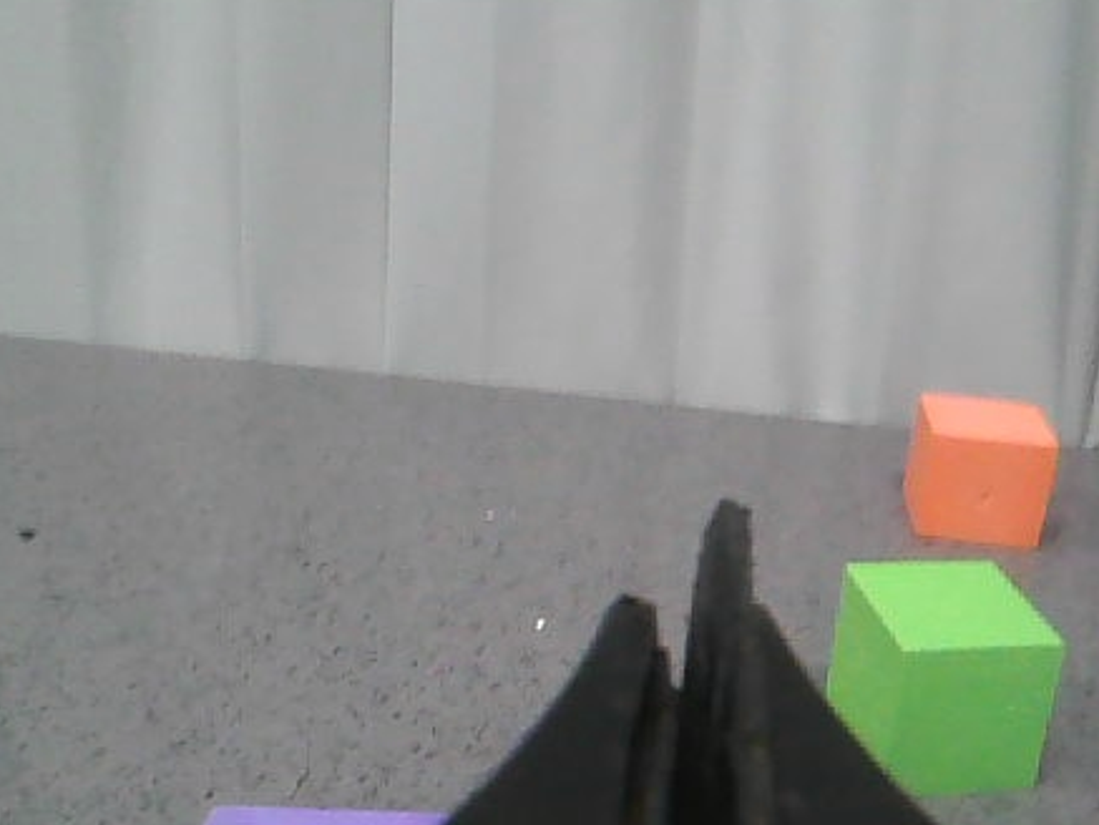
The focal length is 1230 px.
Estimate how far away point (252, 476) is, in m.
0.626
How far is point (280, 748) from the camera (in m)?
0.432
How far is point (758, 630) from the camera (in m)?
0.109
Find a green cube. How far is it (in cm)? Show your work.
Pixel: (946, 660)
Opposite edges: (945, 562), (945, 793)
Size in pixels = 793 - 562 = 231 px
Physical size ≈ 8.4 cm
Depth = focal length × physical size / size in pixels = 1230 × 8.4 / 231 = 44.7 cm
